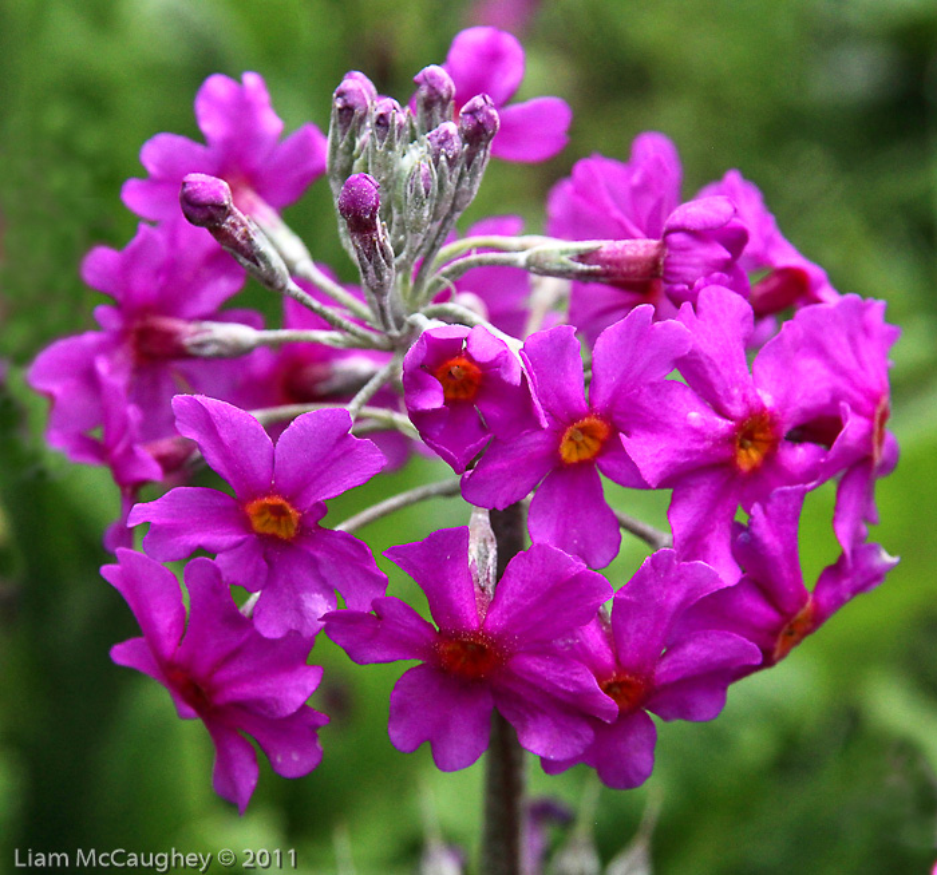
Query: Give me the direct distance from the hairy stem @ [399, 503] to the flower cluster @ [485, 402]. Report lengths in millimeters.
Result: 17
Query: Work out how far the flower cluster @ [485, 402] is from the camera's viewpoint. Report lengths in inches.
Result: 5.0
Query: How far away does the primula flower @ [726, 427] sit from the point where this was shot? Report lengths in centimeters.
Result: 13.1
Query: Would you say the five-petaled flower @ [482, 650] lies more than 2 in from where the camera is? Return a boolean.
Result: true
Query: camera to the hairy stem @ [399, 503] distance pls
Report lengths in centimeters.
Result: 14.1
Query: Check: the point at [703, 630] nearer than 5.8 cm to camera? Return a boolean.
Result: false
